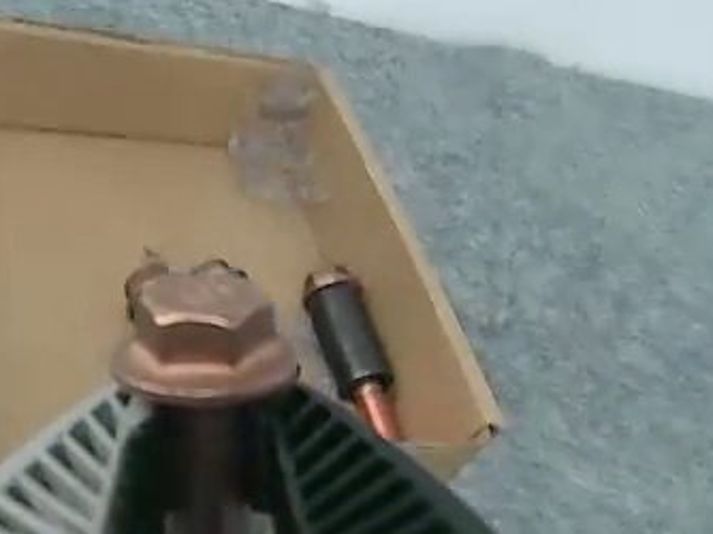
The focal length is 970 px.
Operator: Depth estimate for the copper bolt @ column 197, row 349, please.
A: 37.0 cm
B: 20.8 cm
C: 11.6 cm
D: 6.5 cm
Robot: C
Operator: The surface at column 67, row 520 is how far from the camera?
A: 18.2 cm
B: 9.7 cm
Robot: B
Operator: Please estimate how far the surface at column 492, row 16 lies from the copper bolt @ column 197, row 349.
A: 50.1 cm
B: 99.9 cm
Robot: A
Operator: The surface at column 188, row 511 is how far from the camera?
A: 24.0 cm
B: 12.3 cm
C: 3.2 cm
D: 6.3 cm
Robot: B
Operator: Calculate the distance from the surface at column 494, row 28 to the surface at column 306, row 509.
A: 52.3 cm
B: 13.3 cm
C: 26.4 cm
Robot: A
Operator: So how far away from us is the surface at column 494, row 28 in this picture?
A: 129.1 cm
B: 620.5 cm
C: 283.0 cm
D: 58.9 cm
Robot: D
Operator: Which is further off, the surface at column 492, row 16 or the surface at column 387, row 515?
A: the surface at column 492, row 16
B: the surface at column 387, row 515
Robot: A
